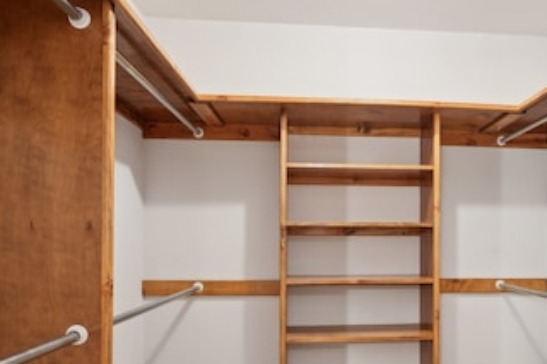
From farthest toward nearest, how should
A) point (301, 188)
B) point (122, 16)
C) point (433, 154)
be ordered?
point (301, 188), point (433, 154), point (122, 16)

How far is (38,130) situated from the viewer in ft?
4.60

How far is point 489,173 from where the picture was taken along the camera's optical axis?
257cm

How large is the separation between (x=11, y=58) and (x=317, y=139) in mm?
1647

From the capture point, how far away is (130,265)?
2514 mm

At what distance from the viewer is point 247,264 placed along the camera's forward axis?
105 inches

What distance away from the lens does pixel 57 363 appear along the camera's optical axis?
131 cm

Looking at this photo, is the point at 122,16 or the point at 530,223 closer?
the point at 122,16

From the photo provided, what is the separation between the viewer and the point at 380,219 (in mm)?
2573

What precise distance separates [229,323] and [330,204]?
103 cm

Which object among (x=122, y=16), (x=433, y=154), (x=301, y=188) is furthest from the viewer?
(x=301, y=188)

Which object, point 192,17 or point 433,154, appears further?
point 192,17

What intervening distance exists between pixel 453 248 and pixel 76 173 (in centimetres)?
222

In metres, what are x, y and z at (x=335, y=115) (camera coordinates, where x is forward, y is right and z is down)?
(2.40, 0.40, -0.37)

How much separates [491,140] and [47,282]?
2.58m

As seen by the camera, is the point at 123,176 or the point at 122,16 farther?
the point at 123,176

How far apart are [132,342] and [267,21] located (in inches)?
85.6

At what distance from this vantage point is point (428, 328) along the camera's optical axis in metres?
2.24

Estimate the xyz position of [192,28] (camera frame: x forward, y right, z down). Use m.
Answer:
(2.88, -0.46, -0.94)

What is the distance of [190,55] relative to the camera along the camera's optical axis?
9.38 ft

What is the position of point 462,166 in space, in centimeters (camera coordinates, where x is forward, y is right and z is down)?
(260, 132, -10)

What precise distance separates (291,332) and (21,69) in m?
1.79

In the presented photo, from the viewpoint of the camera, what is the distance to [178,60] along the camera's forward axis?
2855 mm
